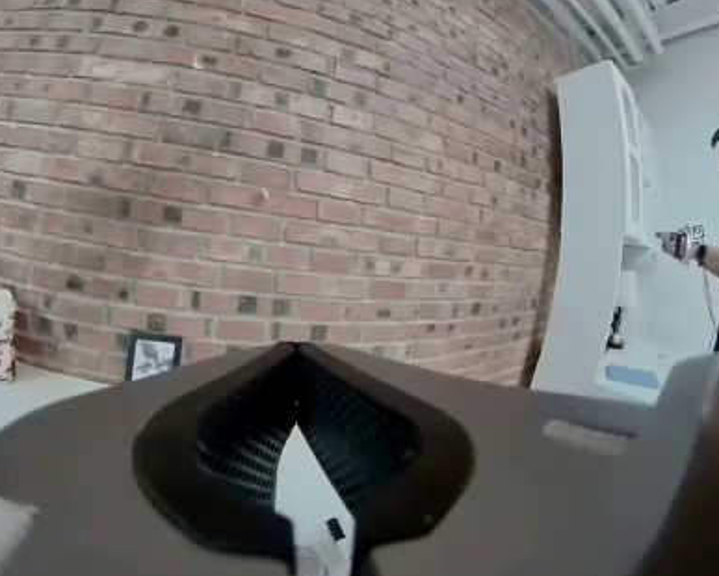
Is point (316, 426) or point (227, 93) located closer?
point (316, 426)

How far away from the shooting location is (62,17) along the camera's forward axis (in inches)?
7.41

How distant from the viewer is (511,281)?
3.222 feet

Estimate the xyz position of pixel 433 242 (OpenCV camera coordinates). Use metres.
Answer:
(0.202, -0.117, 0.765)

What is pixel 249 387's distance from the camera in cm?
8.3

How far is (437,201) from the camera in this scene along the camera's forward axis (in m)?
0.743

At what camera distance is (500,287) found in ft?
3.133

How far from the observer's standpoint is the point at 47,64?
0.217m

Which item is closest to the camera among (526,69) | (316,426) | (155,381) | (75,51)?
(155,381)

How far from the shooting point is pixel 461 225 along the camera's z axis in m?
0.804

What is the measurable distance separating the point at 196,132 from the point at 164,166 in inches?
3.69

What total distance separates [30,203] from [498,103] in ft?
4.353

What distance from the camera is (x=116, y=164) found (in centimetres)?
36.7

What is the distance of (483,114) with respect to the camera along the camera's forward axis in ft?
2.539

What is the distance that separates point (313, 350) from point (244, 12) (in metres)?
0.711

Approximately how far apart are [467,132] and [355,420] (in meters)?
0.887

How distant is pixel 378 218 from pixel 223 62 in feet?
1.645

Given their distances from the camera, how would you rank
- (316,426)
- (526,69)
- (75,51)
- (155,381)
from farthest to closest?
(526,69) > (75,51) > (316,426) > (155,381)

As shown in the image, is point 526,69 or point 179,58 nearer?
point 179,58

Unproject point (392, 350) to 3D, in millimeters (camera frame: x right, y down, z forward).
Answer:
(90, 166, 783)

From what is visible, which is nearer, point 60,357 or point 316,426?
point 316,426

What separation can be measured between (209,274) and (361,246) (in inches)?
13.65

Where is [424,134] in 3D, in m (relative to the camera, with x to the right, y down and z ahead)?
(0.189, -0.392, 0.679)
